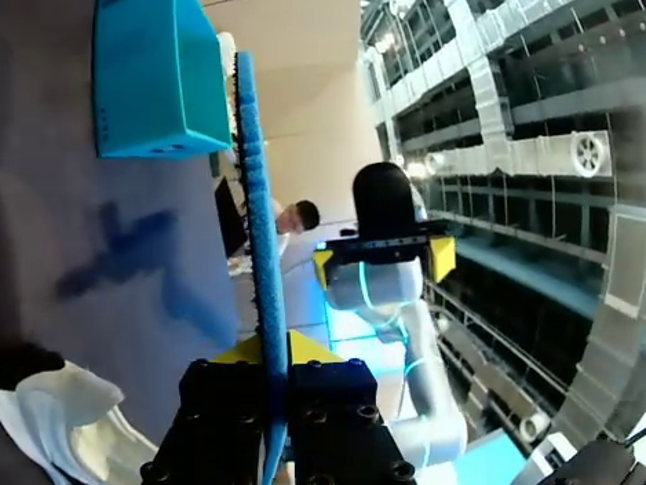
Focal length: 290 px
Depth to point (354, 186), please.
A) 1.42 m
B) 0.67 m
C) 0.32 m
C
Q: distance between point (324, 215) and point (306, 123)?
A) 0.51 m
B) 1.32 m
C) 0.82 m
C
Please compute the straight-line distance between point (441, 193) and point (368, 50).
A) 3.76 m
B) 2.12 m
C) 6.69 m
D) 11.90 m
A
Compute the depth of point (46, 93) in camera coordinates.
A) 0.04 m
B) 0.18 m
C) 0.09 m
B
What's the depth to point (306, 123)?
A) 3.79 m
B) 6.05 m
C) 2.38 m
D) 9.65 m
C
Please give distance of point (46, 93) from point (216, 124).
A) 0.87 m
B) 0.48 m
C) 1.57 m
B
